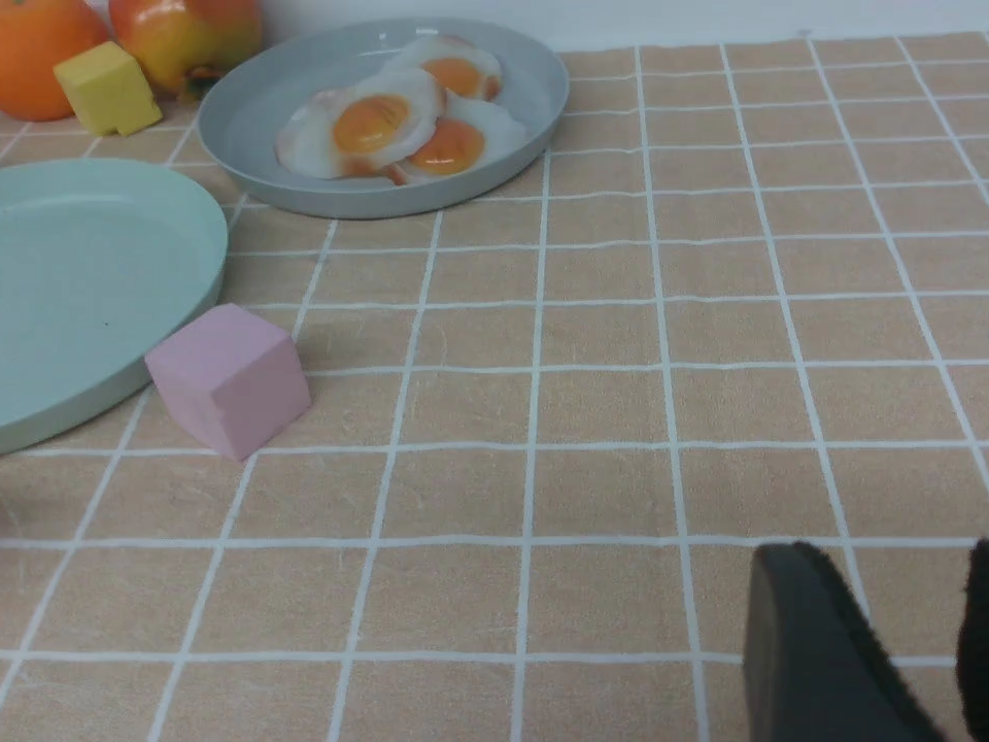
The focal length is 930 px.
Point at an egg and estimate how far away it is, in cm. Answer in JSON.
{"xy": [362, 125], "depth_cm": 45.6}
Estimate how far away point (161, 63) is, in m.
0.498
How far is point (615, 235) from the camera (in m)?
0.409
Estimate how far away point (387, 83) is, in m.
0.470
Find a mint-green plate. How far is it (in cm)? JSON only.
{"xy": [28, 274], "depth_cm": 40.9}
